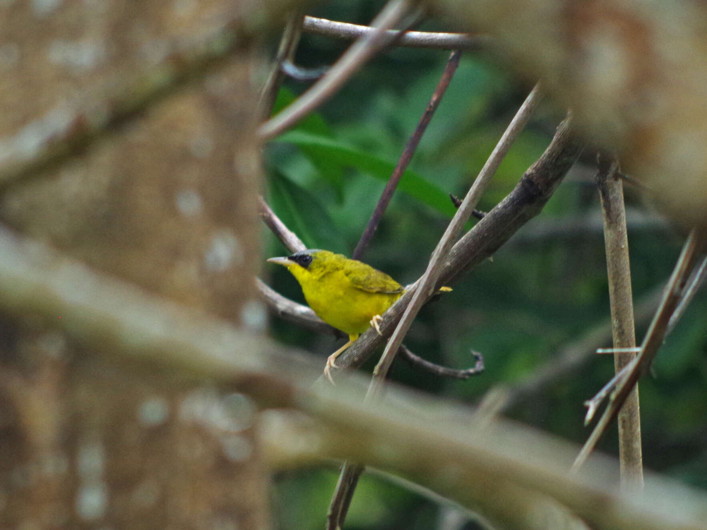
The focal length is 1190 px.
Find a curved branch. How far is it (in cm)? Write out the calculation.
Position in the image: (402, 39)
Opposite edges: (302, 27), (491, 43)
Apparent size = sqrt((491 - 302)^2 + (43 - 27)^2) = 190 px
Real size ≈ 12.3 cm
Distance = focal length * real size / apparent size = 1190 * 12.3 / 190 = 77.0 cm
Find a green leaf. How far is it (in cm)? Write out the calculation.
Position in the image: (372, 168)
Opposite edges: (283, 134), (454, 207)
Apparent size = sqrt((454 - 283)^2 + (207 - 134)^2) = 186 px
Real size ≈ 15.0 cm
Distance = focal length * real size / apparent size = 1190 * 15.0 / 186 = 96.0 cm
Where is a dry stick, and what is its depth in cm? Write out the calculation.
Position in the image: (454, 237)
Opposite edges: (370, 394), (535, 87)
Apparent size = sqrt((535 - 370)^2 + (394 - 87)^2) = 349 px
Real size ≈ 21.0 cm
Distance = focal length * real size / apparent size = 1190 * 21.0 / 349 = 71.6 cm
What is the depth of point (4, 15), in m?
0.543
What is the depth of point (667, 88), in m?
0.479
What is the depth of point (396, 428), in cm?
49.1
